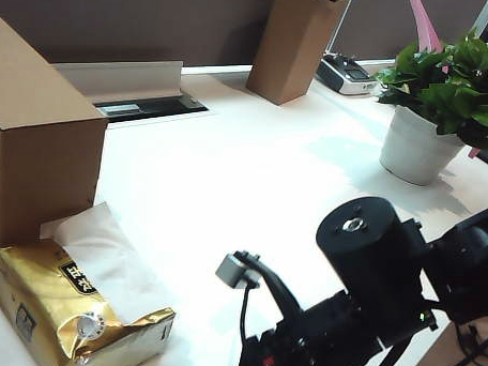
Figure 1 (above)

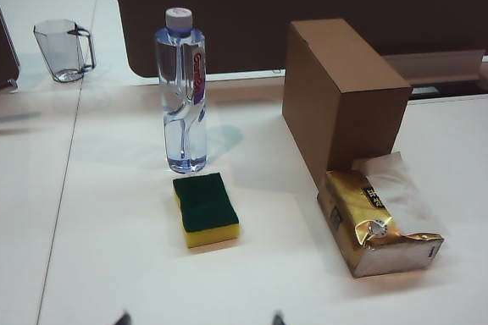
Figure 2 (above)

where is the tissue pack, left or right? right
